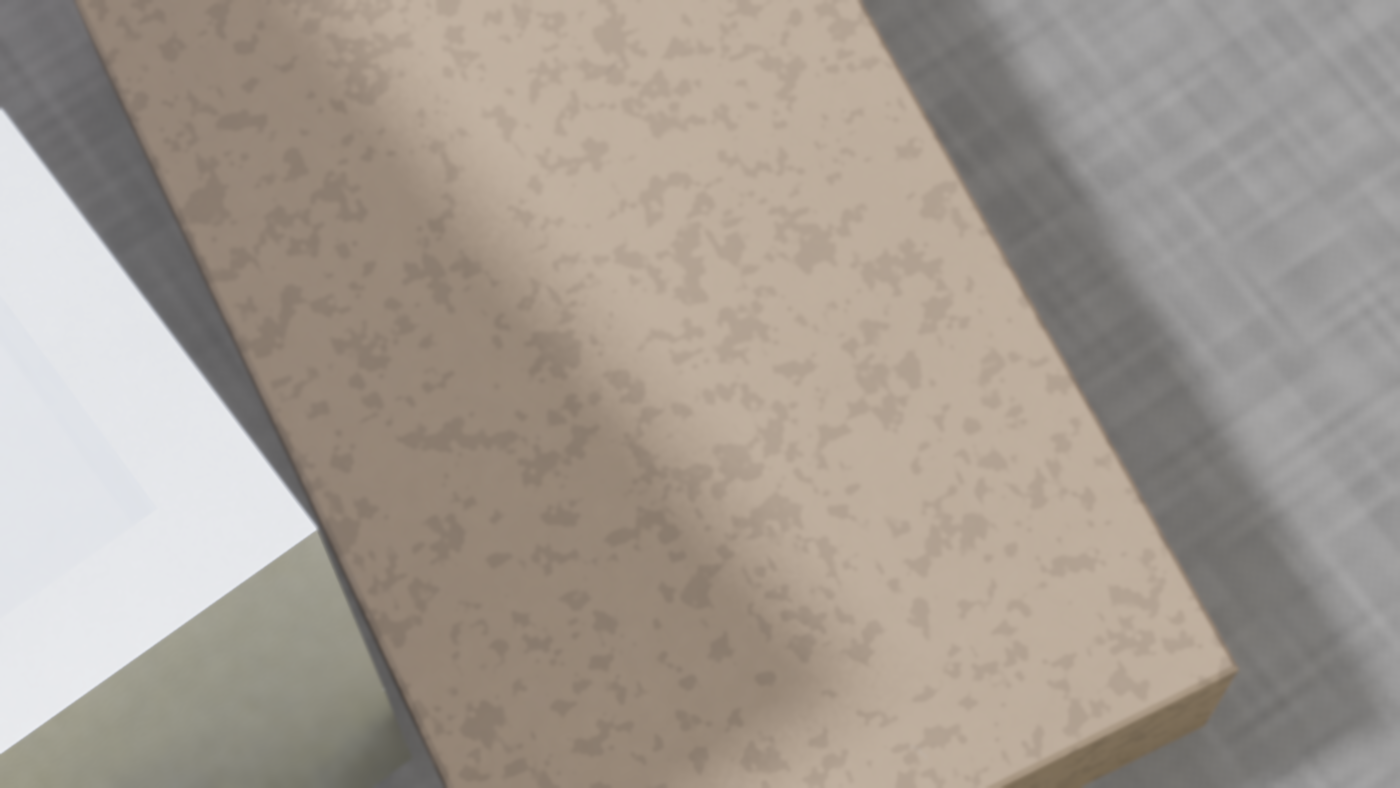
The depth of pixel (133, 6) is 0.487 m.
From where the picture was taken, pixel (698, 408) is about 0.465 m away.
Seen from the camera, pixel (1100, 449) lies at a depth of 0.462 m.
